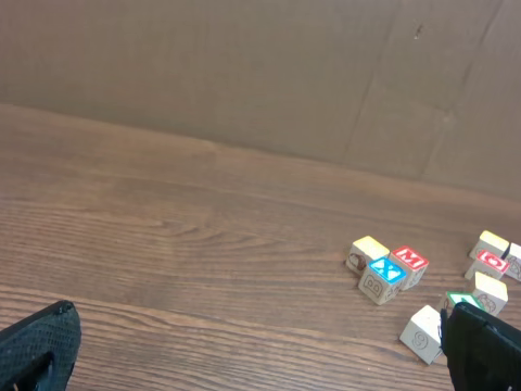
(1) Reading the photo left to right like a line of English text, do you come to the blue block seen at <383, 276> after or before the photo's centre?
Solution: After.
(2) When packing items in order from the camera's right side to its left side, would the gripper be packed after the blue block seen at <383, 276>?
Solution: Yes.
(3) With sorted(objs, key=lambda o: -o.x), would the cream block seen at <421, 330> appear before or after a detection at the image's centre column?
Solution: Before.
